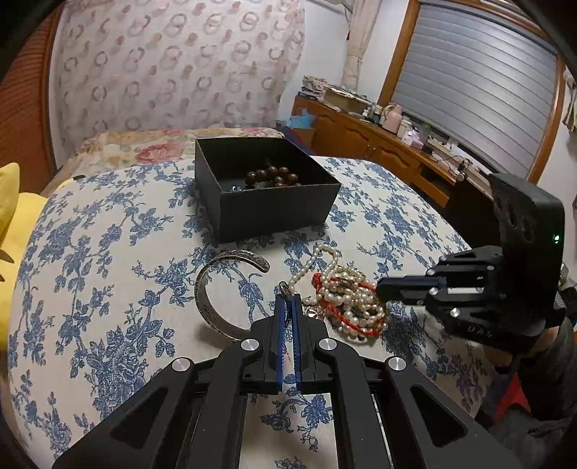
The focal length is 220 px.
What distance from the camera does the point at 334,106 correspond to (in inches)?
63.10

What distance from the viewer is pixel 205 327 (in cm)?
14.3

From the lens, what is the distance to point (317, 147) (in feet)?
6.117

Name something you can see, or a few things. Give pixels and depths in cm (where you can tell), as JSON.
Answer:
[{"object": "black open box", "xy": [266, 202], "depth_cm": 19.1}, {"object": "silver cuff bangle", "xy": [216, 288]}, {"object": "wooden sideboard", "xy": [379, 151], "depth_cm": 136.6}]

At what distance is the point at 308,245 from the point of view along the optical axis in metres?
0.228

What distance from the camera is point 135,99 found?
4.012 feet

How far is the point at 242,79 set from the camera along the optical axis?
1.587 meters

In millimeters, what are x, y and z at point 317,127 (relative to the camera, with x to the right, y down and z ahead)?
(270, -1073, 1800)

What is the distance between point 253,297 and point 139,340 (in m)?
0.096

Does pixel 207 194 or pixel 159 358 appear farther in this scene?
pixel 207 194

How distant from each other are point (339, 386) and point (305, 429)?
0.293 feet

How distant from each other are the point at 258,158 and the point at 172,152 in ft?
2.896

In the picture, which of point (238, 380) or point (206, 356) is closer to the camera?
point (238, 380)

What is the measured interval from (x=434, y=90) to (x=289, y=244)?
1.985m

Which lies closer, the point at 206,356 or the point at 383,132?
the point at 206,356

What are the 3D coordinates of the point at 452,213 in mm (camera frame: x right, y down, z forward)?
(637, -126, 685)

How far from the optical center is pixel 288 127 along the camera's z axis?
1.754 meters

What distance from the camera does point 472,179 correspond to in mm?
1109
